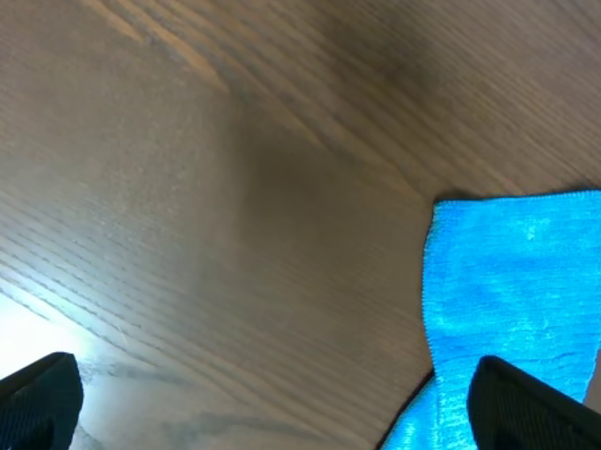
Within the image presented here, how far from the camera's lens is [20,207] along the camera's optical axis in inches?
9.71

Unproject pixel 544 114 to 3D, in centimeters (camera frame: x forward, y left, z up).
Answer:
(35.2, -19.3, 8.8)

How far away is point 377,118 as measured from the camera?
0.311m

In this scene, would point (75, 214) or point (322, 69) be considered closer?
point (75, 214)

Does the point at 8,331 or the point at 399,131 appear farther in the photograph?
the point at 399,131

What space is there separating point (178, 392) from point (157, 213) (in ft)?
0.387

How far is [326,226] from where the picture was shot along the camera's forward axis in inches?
11.86

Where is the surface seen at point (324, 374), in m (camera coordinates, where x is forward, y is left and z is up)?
(0.303, -0.016, -0.105)

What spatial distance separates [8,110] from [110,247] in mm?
102

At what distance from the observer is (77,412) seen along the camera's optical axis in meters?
0.093

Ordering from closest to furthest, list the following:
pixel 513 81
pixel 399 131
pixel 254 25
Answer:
pixel 254 25 < pixel 399 131 < pixel 513 81

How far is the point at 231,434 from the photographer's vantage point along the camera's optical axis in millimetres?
285

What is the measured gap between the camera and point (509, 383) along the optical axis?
3.27 inches

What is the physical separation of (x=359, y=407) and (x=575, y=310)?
7.72 inches

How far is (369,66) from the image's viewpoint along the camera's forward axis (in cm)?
30.9

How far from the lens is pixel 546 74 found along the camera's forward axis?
35.2 cm

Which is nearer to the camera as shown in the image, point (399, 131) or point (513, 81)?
point (399, 131)

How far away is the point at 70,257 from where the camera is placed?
255mm

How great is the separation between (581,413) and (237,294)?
0.232 meters

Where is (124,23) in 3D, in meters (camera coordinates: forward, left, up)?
(0.262, 0.111, 0.128)

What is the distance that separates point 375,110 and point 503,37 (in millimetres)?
125

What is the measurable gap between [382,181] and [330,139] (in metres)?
0.048

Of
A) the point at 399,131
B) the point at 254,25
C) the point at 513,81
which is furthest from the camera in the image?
the point at 513,81
